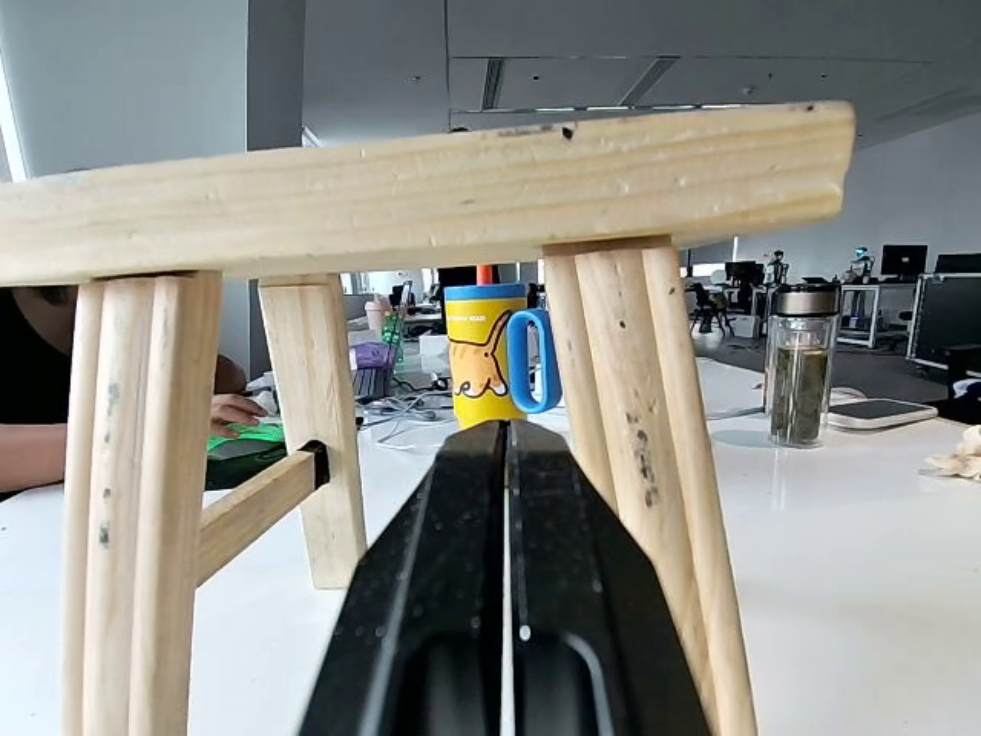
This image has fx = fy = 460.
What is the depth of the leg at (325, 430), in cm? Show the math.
Actual span ≈ 3.8 cm
Endpoints: (286, 437), (354, 425)
Apparent span = √((354 - 286)² + (437 - 425)²) = 69 px
Depth = focal length × actual span / apparent span = 460 × 3.8 / 69 = 25.3 cm
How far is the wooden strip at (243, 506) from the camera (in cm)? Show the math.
Actual span ≈ 2.4 cm
Endpoints: (232, 492), (264, 530)
Apparent span = √((264 - 232)² + (530 - 492)²) = 50 px
Depth = focal length × actual span / apparent span = 460 × 2.4 / 50 = 22.1 cm
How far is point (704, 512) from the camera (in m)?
0.13
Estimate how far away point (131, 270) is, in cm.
12.0
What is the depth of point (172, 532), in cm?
13.8
